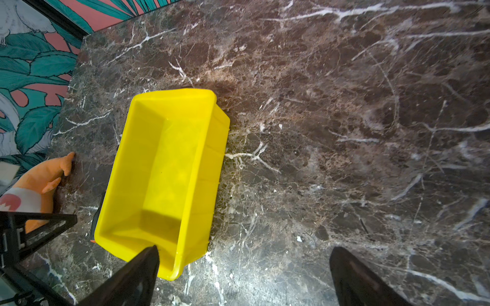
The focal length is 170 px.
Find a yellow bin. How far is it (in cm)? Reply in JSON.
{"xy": [164, 164], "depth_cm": 33.7}
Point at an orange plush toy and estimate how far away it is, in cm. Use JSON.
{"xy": [39, 180], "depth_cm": 44.1}
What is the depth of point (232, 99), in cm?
31.4
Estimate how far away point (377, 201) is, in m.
0.205
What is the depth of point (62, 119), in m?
0.550
